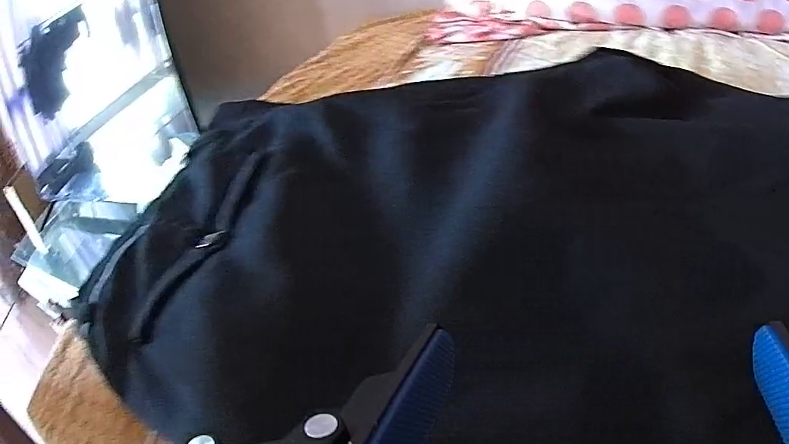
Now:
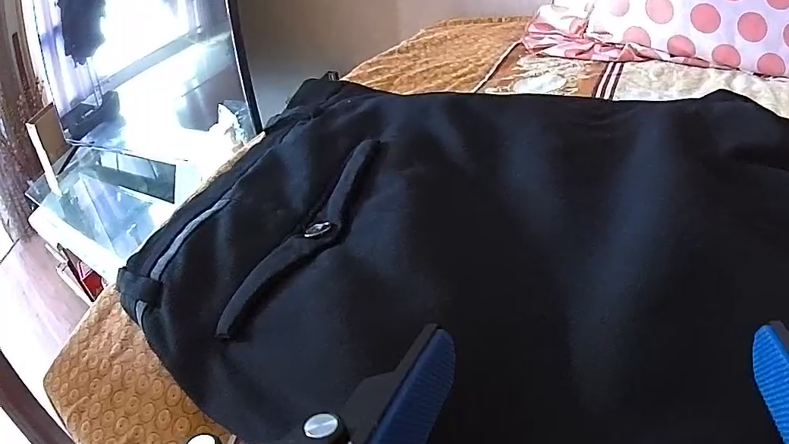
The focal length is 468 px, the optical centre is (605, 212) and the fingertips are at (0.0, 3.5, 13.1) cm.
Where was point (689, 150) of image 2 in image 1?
[548, 113]
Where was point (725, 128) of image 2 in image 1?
[593, 86]
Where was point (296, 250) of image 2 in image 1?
[191, 258]
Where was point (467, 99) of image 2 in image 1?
[343, 98]
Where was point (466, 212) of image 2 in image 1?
[324, 205]
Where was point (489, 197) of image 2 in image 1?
[350, 187]
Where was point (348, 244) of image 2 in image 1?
[231, 247]
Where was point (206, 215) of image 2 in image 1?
[132, 241]
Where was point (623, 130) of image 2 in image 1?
[485, 104]
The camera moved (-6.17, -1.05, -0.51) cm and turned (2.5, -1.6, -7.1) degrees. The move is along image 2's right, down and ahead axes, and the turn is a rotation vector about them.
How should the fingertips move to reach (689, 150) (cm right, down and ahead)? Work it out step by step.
Match in image 1: (548, 113)
Lens distortion: small
Without the rotation = (548, 113) rotated by (-2.5, 1.6, 7.1) degrees = (573, 129)
Parallax in x = 573 - 689 = -116 px
Pixels from centre = 573 - 605 = -32 px
Depth = (focal length · move right - pixels from centre · move ahead) / parallax = (468 · (-6.17) - (-32) · (-0.51)) / (-116) = (-2887.56 - 16.32) / (-116) = -2903.88 / (-116) = 25.0 cm
Right of the camera = (x - centre x) · depth / focal length = (689 - 605) · 25.0 / 468 = 4.5 cm
Down from the camera = (y - centre y) · depth / focal length = (150 - 212) · 25.0 / 468 = -3.3 cm
Offset = (right, down, depth) - fingertips = (4.5, -3.3, 25.0) - (0.0, 3.5, 13.1) = (4.5, -6.8, 11.9) cm
Between the fingers? no
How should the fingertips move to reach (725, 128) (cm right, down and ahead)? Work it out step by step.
Match in image 1: (593, 86)
Lens distortion: small
Without the rotation = (593, 86) rotated by (-2.5, 1.6, 7.1) degrees = (620, 108)
Parallax in x = 620 - 725 = -105 px
Pixels from centre = 620 - 605 = 15 px
Depth = (focal length · move right - pixels from centre · move ahead) / parallax = (468 · (-6.17) - 15 · (-0.51)) / (-105) = (-2887.56 - (-7.65)) / (-105) = -2879.91 / (-105) = 27.4 cm
Right of the camera ≈ 7.3 cm
Down from the camera ≈ -5.1 cm
Offset = (right, down, depth) - fingertips = (7.3, -5.1, 27.4) - (0.0, 3.5, 13.1) = (7.3, -8.6, 14.3) cm
Between the fingers? no
